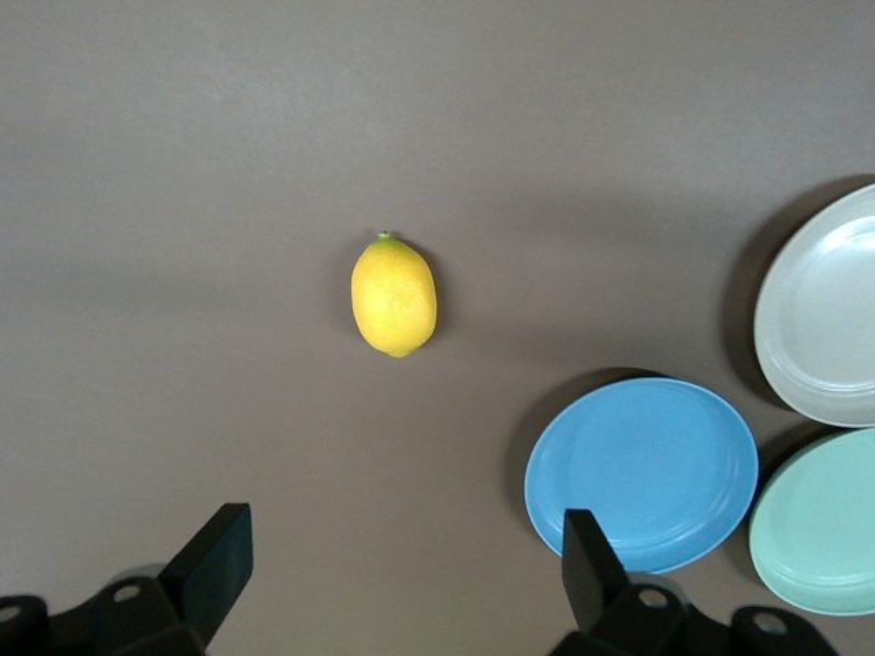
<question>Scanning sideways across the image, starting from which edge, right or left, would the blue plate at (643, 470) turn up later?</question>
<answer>left</answer>
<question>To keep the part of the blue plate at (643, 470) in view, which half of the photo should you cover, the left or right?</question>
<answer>left</answer>
